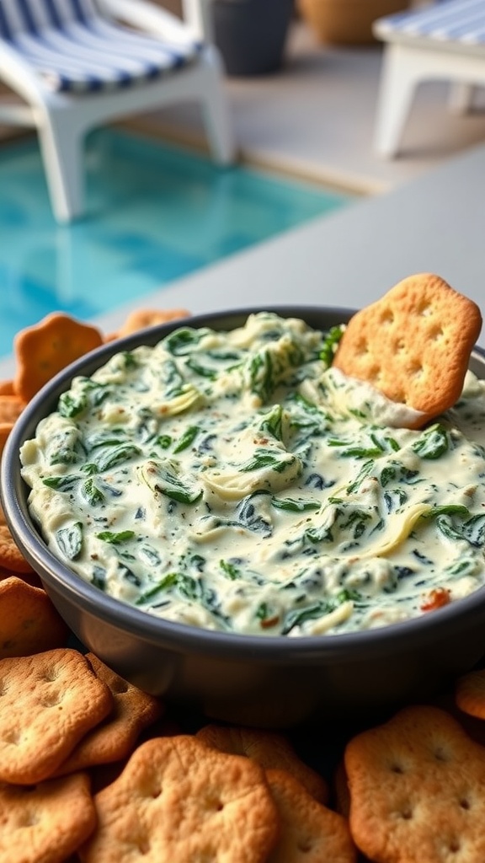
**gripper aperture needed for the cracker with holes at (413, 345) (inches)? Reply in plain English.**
Around 2.0 inches, I'd say.

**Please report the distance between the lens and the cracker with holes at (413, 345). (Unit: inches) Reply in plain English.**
The cracker with holes at (413, 345) sits about 23.9 inches away.

